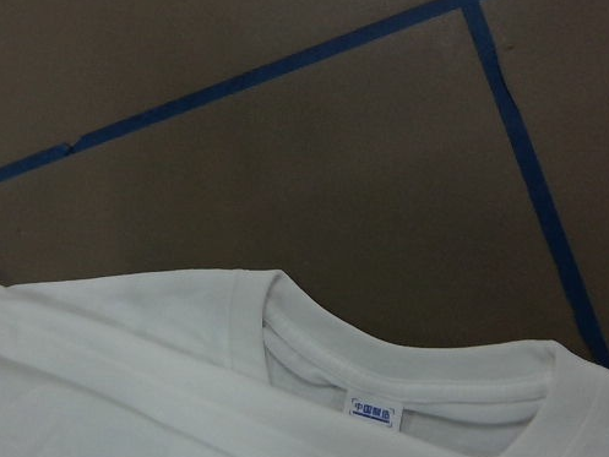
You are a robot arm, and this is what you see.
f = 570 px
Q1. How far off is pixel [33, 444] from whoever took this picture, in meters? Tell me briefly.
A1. The camera sees pixel [33, 444] at a depth of 0.345 metres.

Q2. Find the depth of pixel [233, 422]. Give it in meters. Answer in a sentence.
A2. The distance from the camera to pixel [233, 422] comes out to 0.319 metres.

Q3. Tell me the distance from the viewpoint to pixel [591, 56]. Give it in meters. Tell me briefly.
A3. Pixel [591, 56] is at a depth of 0.299 metres.

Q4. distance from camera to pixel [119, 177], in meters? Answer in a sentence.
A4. Seen from the camera, pixel [119, 177] lies at a depth of 0.356 metres.

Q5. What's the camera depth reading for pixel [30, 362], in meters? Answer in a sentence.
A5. The distance from the camera to pixel [30, 362] comes out to 0.352 metres.

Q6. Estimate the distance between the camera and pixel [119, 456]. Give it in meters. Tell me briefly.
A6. In camera coordinates, pixel [119, 456] has a depth of 0.332 metres.

